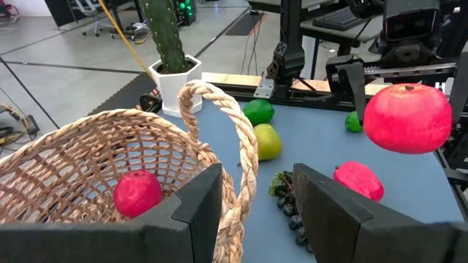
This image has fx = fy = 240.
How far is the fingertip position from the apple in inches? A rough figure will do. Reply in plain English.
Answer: Looks like 8 inches.
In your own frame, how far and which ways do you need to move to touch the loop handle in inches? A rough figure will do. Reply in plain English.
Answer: That's 1 inch left, 1 inch up and 2 inches forward.
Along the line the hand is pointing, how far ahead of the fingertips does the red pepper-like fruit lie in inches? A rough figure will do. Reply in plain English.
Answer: 10 inches.
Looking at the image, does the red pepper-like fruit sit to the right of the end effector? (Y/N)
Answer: Y
